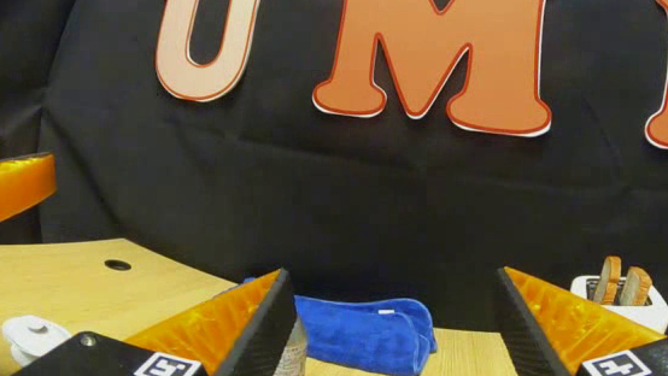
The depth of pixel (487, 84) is 20 in.
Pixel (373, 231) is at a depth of 25 in.
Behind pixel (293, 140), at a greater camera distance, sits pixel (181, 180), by 5 in.
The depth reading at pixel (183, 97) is 30 in.
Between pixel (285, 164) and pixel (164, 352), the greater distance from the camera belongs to pixel (285, 164).
